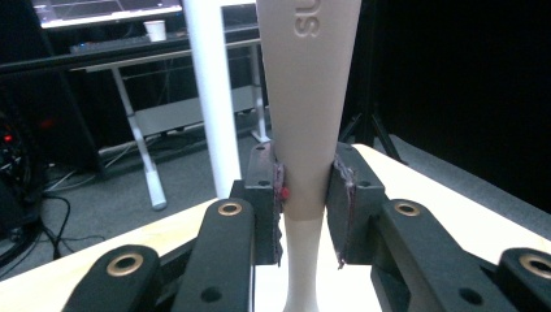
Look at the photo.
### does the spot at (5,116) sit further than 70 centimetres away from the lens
Yes

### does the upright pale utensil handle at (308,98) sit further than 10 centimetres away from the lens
No

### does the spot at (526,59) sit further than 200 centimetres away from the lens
No

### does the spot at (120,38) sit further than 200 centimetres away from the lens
No

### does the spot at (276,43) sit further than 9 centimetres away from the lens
No

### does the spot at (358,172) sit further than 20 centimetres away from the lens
No

